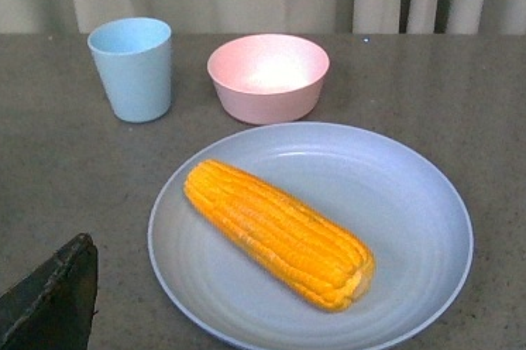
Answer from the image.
Query: Edge to edge, how wide is the corn? Roughly is fine. Don't use digits.
Result: five centimetres
Query: If I'm looking through this camera, how far away is the corn? Roughly is fine. Don't use digits.
Result: thirty-five centimetres
